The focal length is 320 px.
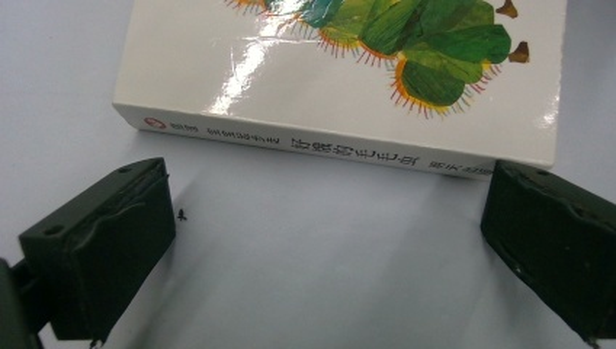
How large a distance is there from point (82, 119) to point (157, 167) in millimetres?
50

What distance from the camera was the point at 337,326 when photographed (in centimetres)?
8.0

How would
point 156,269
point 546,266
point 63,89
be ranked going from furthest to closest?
point 63,89 → point 156,269 → point 546,266

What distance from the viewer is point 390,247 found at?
8.8 centimetres

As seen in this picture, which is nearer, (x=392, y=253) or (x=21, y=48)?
(x=392, y=253)

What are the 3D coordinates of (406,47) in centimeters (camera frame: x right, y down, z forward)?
(2.9, -3.8, 9.3)

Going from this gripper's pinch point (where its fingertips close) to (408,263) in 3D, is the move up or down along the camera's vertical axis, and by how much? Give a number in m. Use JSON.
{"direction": "down", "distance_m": 0.022}

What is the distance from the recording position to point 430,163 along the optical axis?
9.0cm

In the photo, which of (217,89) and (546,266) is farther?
(217,89)

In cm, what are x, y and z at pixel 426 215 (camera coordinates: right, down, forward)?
(3.4, 1.2, 9.2)

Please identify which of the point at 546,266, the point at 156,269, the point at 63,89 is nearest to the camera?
the point at 546,266

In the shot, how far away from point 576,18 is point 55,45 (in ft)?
0.65

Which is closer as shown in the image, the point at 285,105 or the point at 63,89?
the point at 285,105

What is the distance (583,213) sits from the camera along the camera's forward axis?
0.188 ft

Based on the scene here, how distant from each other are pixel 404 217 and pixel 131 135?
0.09 metres

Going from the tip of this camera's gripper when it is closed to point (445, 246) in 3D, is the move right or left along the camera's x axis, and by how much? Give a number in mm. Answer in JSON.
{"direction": "right", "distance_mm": 29}

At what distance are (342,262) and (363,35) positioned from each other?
2.61 inches

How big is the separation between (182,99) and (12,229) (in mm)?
61

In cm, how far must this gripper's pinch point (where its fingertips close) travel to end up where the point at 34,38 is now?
12.3

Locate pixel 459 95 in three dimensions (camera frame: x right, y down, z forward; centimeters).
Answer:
(4.2, -2.2, 8.8)

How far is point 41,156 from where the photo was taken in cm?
9.8

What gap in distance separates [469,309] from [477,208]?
0.03m

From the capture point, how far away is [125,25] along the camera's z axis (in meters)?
0.12

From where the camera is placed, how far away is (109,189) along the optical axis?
64mm

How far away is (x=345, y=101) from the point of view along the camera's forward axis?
0.286ft

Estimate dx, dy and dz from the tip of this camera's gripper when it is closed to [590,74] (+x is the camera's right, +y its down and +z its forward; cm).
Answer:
(9.2, -3.8, 0.1)

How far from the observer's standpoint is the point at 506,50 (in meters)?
0.09
